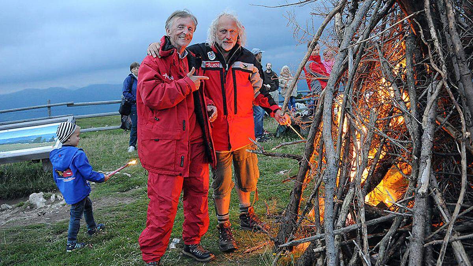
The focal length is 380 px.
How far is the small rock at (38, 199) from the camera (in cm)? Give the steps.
Edges: (28, 200), (46, 200)
Physical size ≈ 29.7 cm
Size in pixels = 46 − 28 = 18 px
Distance = focal length × physical size ÷ size in pixels = 380 × 29.7 ÷ 18 = 627.0 cm
